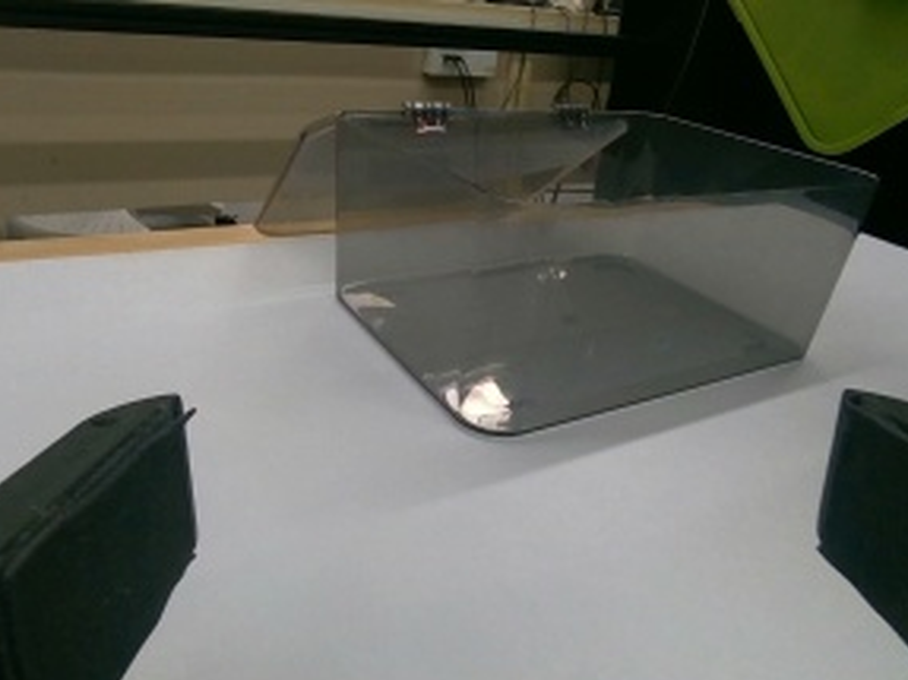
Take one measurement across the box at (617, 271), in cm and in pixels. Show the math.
Actual span ≈ 25.6 cm
Edges: (335, 265), (835, 277)
Apparent span = sqrt((835 - 335)^2 + (277 - 265)^2) = 500 px
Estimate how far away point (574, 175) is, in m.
0.449
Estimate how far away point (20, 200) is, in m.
1.268
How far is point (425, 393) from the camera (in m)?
0.309
